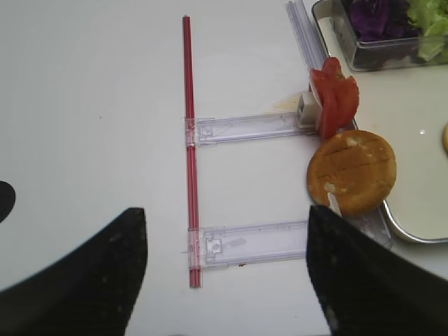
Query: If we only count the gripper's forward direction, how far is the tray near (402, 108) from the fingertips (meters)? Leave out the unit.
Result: 0.299
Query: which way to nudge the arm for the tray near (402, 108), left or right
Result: right
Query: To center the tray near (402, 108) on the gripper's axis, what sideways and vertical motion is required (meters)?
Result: right: 0.214 / down: 0.033
